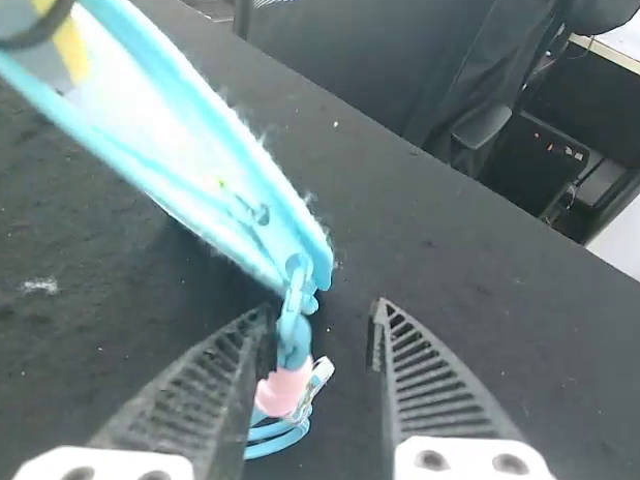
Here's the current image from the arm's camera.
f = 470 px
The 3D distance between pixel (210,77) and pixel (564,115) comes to 63 in.
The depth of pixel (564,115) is 67 in.
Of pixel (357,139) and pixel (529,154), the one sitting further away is pixel (529,154).
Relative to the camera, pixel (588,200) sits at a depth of 73 in.
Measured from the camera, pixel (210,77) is 17 in away.
